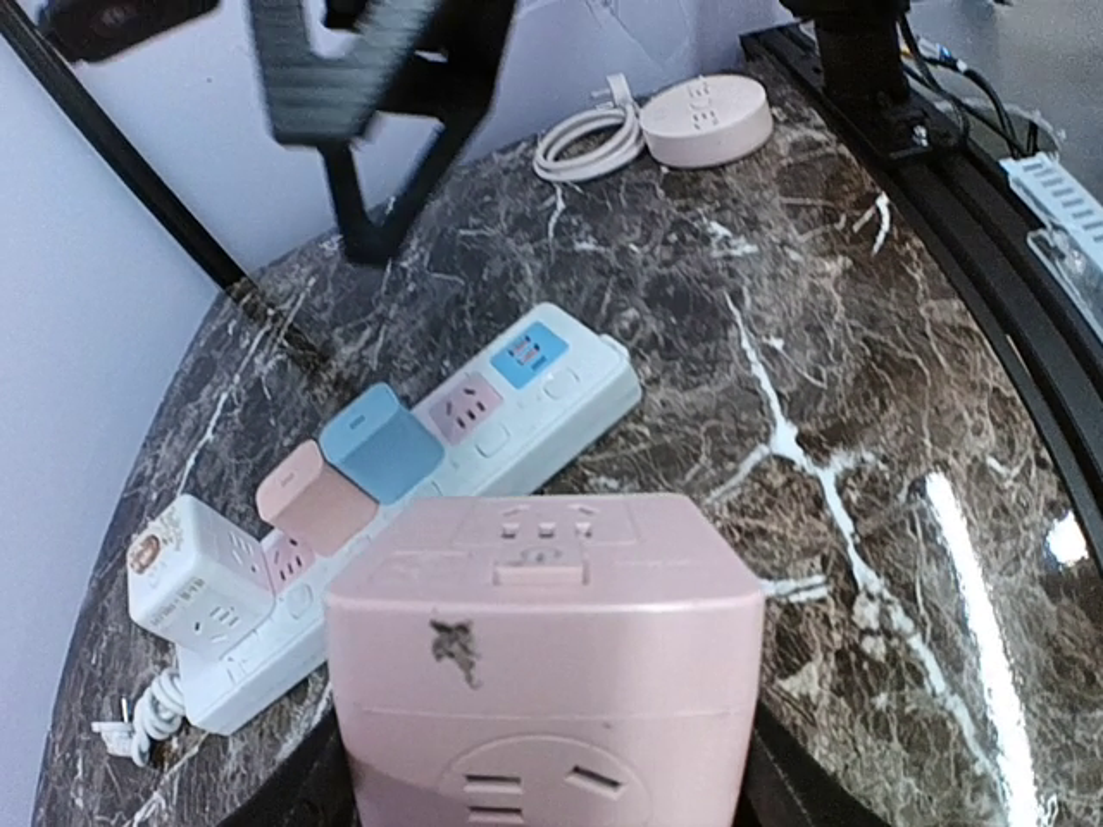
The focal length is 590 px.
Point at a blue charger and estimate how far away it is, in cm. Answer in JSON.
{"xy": [376, 443], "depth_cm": 25.5}
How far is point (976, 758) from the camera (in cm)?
13.5
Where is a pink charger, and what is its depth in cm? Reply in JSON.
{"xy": [545, 659], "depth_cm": 6.8}
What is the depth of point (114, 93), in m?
0.531
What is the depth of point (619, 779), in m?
0.068
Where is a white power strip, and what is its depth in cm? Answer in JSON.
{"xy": [564, 379], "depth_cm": 27.9}
